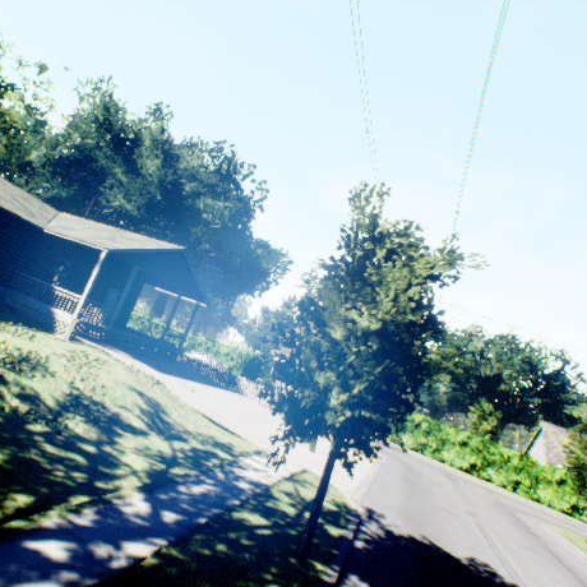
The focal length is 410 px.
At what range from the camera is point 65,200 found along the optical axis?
65.7 meters

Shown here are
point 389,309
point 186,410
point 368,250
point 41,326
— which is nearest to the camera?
point 389,309

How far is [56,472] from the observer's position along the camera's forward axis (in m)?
6.48

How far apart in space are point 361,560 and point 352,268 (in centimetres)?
571

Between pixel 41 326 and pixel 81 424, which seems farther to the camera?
pixel 41 326

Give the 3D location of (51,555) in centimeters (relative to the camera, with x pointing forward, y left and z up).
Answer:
(439, 267, -288)

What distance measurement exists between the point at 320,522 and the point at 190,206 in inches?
2500

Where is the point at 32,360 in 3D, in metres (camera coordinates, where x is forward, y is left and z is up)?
(10.31, 6.99, -1.79)

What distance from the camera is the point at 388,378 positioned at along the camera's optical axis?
6.80 m

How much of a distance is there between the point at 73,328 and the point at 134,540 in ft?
48.5

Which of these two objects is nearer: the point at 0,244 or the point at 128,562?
the point at 128,562

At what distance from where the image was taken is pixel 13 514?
4.93m

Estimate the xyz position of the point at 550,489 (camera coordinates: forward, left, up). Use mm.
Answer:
(37244, -20811, -15941)

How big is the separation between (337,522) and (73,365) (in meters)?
8.24

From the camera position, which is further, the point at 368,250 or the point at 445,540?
the point at 445,540

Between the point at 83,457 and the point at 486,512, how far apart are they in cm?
2037

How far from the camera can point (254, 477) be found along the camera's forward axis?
1053 cm

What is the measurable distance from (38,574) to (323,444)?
18.6 m

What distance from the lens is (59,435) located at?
25.6 feet

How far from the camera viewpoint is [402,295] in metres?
6.64

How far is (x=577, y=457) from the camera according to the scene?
2307 centimetres

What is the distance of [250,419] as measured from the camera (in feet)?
62.7

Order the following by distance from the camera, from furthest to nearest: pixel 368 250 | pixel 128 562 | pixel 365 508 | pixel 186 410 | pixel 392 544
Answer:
pixel 186 410 > pixel 365 508 > pixel 392 544 > pixel 368 250 > pixel 128 562
